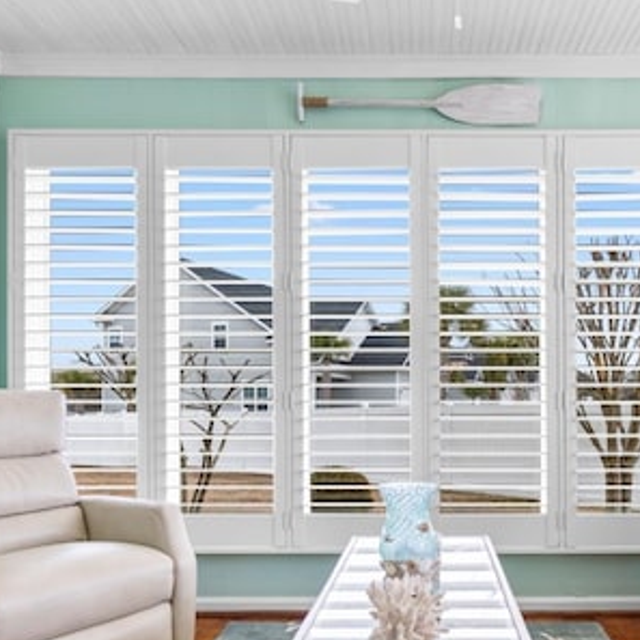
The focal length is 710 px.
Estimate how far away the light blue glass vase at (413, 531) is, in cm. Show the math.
Endpoints: (435, 484), (435, 592)
Real span ≈ 29.9 cm
Span in pixels = 592 − 484 = 108 px
Distance = focal length × real span / span in pixels = 710 × 29.9 / 108 = 196.6 cm
